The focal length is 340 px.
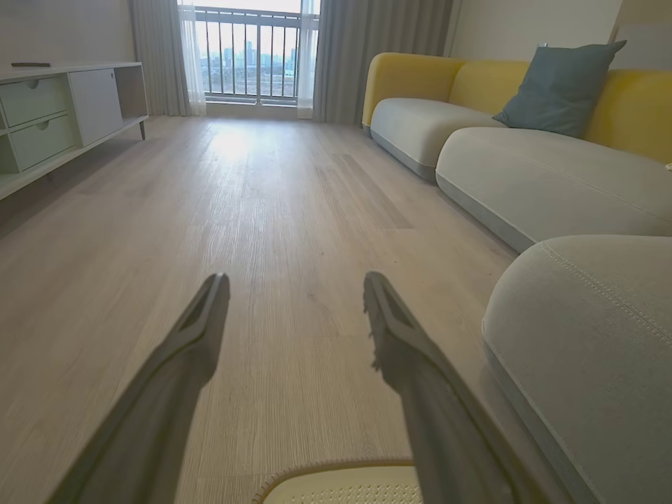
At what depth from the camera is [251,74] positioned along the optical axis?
329.6 cm

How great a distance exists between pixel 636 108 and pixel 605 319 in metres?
1.409

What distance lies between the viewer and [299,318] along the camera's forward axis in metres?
0.880

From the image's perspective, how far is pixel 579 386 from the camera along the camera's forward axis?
50.1 centimetres

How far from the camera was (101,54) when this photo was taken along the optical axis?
7.195 ft

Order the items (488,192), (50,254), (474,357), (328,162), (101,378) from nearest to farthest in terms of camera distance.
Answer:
(101,378) → (474,357) → (50,254) → (488,192) → (328,162)

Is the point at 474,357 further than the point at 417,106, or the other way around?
the point at 417,106

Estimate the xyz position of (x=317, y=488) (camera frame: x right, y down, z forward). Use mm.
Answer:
(-24, 292, 426)

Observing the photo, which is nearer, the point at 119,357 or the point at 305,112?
the point at 119,357

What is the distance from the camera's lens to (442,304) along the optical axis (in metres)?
1.001

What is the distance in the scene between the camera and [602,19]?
6.159 ft

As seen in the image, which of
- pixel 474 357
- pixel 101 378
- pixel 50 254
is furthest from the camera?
pixel 50 254

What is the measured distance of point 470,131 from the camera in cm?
161.5

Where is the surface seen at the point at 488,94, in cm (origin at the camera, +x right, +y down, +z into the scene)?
(98.8, -102.8, 227.4)

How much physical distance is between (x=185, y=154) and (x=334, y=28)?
6.739 feet

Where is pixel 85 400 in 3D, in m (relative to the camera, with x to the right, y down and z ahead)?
(-0.476, 0.284, 0.612)

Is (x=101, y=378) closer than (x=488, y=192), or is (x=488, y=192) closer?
(x=101, y=378)

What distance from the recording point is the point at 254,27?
3.095m

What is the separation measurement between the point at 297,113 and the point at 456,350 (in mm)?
3195

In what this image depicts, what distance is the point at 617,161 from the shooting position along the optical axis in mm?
1138

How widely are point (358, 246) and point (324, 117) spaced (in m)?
2.646

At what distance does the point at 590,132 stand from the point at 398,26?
94.14 inches

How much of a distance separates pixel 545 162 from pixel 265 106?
2872 millimetres
